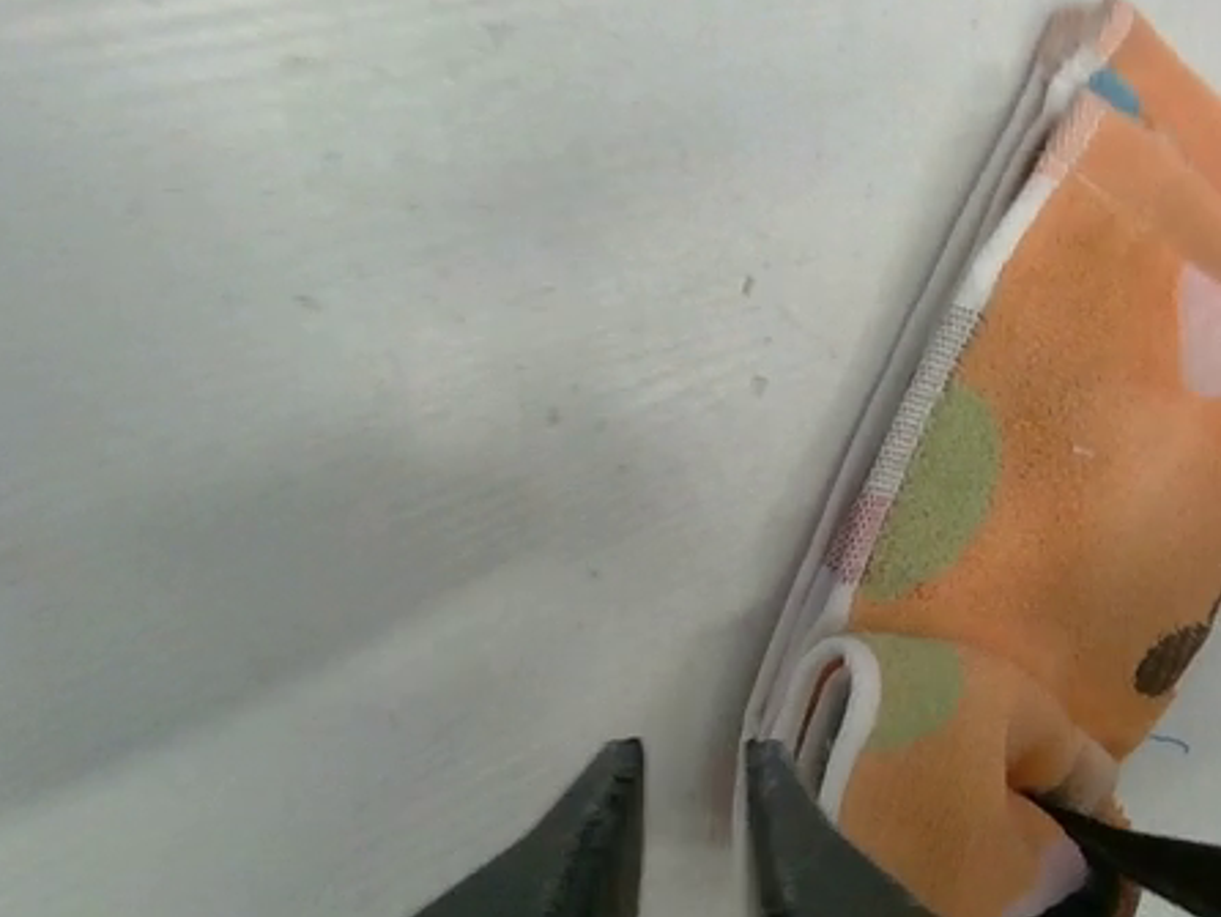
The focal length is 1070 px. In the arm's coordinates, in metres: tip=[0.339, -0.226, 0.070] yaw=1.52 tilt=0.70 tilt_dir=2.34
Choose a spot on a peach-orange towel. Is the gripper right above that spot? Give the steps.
Peach-orange towel: at (1132, 373)
Spot straight below the gripper: (546, 611)
Error right in the picture ≈ 0.130 m
Error up in the picture ≈ 0.037 m
Picture right, in the arm's axes = (cos(yaw), sin(yaw)) = (cos(1.52), sin(1.52)) = (0.051, 0.999)
Picture up, in the arm's axes = (-sin(yaw), cos(yaw)) = (-0.999, 0.051)
Move = error right * picture right + error up * picture up = 0.130 * (0.051, 0.999) + 0.037 * (-0.999, 0.051) = (-0.030, 0.132) m
New position = tip + move = (0.339, -0.226) + (-0.030, 0.132) = (0.309, -0.094) m
Distance to move = sqrt((-0.030)^2 + 0.132^2) = 0.135 m
Lined up (within 0.02 m)? 0.135 >= 0.02, so no
